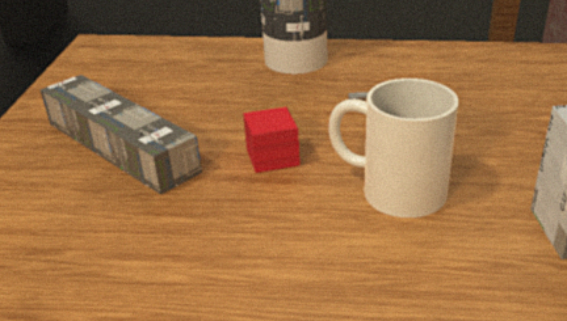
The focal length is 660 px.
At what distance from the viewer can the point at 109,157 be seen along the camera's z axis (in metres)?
0.638

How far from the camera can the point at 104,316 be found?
0.472 metres

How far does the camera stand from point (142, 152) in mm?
583

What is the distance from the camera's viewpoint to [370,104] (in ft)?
1.721

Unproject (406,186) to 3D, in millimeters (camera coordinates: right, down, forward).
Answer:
(99, 21, 532)

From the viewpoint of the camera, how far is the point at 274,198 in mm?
582

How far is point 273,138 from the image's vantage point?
0.600 meters

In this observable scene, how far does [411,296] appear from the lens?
470mm

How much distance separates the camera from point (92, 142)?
651 millimetres

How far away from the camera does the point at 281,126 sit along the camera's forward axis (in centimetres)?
60.2
